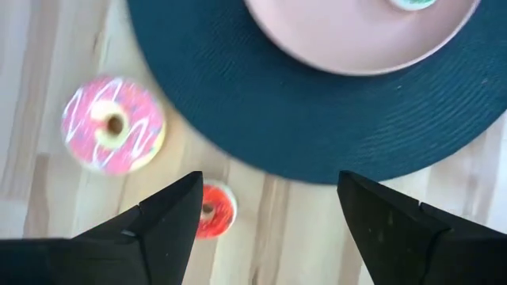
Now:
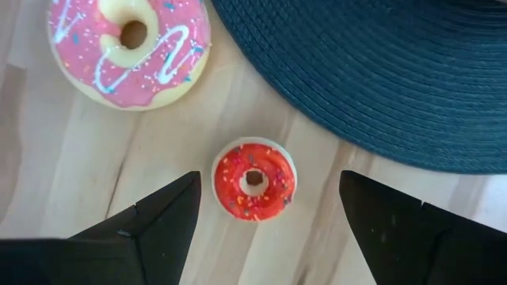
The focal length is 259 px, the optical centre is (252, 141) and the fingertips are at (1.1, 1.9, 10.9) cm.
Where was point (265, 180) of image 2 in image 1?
[213, 209]
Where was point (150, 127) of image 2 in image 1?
[133, 184]
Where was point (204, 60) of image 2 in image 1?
[162, 136]
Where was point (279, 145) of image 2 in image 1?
[221, 183]
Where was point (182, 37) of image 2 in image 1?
[144, 126]
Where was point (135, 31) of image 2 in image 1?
[116, 123]
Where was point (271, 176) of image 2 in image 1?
[216, 205]
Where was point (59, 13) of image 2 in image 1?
[68, 123]
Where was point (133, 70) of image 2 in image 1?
[116, 150]
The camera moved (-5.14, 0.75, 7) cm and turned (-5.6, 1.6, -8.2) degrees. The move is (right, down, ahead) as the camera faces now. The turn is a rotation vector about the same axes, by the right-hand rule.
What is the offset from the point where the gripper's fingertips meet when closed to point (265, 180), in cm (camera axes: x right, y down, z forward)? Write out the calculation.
Match in image 1: (213, 209)
Lens distortion: small
Without the rotation = (213, 209) rotated by (5.6, -1.6, 8.2) degrees = (199, 176)
Shift in x = 199 - 265 = -66 px
Pixels from centre = 199 - 252 = -53 px
Depth = (focal length * move right - pixels from centre * move ahead) / shift = (259 * (-5.14) - (-53) * 7) / (-66) = (-1331.26 - (-371)) / (-66) = -960.26 / (-66) = 14.5 cm
Right of the camera = (x - centre x) * depth / focal length = (265 - 252) * 14.5 / 259 = 0.7 cm
Down from the camera = (y - centre y) * depth / focal length = (180 - 141) * 14.5 / 259 = 2.2 cm
Offset = (right, down, depth) - fingertips = (0.7, 2.2, 14.5) - (1.1, 1.9, 10.9) = (-0.4, 0.3, 3.6) cm
Between the fingers? no
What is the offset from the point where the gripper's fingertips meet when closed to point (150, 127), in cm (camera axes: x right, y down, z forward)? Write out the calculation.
Match in image 1: (133, 184)
Lens distortion: small
Without the rotation = (133, 184) rotated by (5.6, -1.6, 8.2) degrees = (122, 141)
Shift in x = 122 - 150 = -28 px
Pixels from centre = 122 - 252 = -130 px
Depth = (focal length * move right - pixels from centre * move ahead) / shift = (259 * (-5.14) - (-130) * 7) / (-28) = (-1331.26 - (-910)) / (-28) = -421.26 / (-28) = 15.0 cm
Right of the camera = (x - centre x) * depth / focal length = (150 - 252) * 15.0 / 259 = -5.9 cm
Down from the camera = (y - centre y) * depth / focal length = (127 - 141) * 15.0 / 259 = -0.8 cm
Offset = (right, down, depth) - fingertips = (-5.9, -0.8, 15.0) - (1.1, 1.9, 10.9) = (-7.0, -2.7, 4.1) cm
Between the fingers? no
